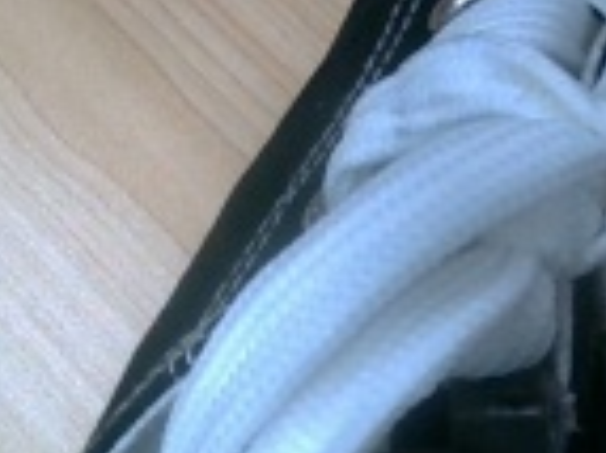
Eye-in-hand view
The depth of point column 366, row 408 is 8.3 cm.
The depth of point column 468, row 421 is 7.8 cm.
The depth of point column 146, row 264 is 17.4 cm.
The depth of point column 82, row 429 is 16.8 cm.
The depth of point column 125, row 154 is 18.0 cm.
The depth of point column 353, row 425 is 8.3 cm.
